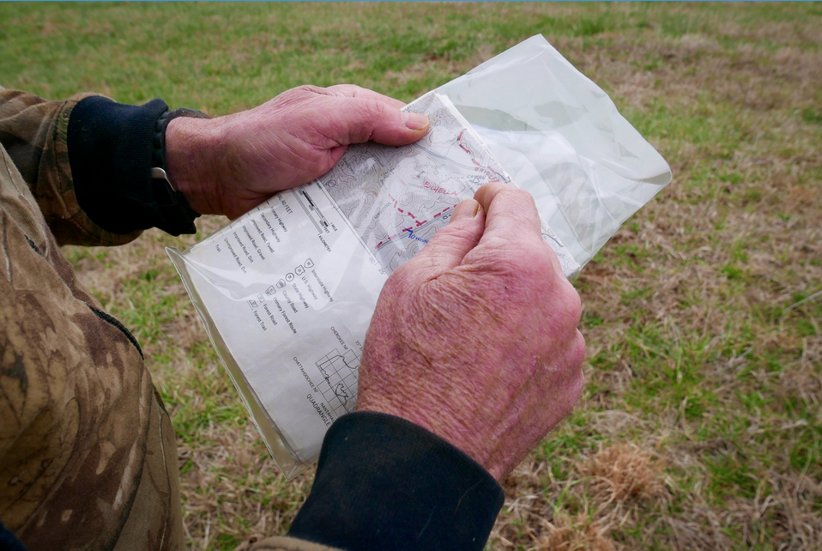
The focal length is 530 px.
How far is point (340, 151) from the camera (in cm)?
37.0
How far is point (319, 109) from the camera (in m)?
0.366
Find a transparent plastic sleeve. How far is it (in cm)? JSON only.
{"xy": [387, 215], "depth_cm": 34.4}
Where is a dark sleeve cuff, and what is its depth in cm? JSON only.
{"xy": [113, 161], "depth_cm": 37.2}
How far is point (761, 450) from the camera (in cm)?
52.9
